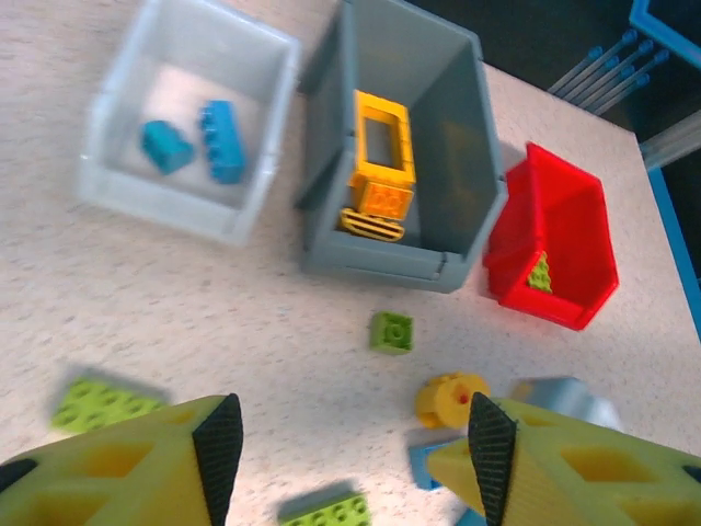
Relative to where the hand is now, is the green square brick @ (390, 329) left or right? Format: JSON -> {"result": "right"}
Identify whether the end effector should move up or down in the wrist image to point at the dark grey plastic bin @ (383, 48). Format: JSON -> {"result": "up"}
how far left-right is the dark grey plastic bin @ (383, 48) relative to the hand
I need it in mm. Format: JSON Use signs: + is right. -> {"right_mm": 25}
